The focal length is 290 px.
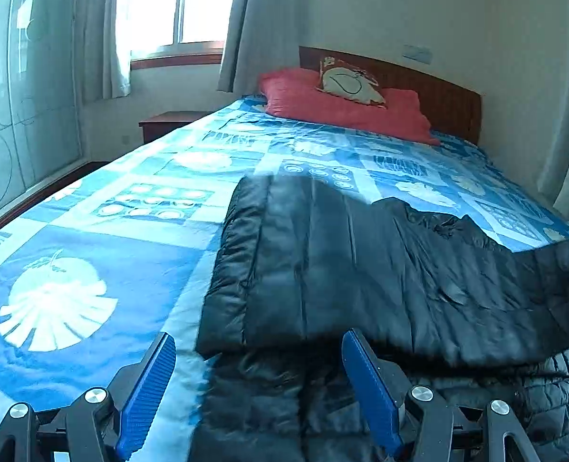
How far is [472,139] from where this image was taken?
147.8 centimetres

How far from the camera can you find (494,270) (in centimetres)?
28.8

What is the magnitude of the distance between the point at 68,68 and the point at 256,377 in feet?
7.927

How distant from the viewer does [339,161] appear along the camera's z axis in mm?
690

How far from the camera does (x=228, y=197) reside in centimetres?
43.7

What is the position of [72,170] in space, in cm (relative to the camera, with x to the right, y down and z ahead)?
(-159.5, -51.6, 177.4)

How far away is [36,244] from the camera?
0.268 m

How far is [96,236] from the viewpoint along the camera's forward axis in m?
0.302

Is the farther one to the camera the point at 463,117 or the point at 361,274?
the point at 463,117

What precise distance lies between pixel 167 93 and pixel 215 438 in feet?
6.499

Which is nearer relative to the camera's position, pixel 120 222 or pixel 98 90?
pixel 120 222

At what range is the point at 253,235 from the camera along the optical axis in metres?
0.239

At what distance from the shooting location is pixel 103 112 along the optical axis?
173.3cm

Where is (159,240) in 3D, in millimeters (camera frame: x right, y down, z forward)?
(-142, 9, 312)

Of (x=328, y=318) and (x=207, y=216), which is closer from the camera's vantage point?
(x=328, y=318)

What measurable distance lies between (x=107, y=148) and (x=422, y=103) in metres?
2.186

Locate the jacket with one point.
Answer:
(374, 253)

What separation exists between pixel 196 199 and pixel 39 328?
28.4cm
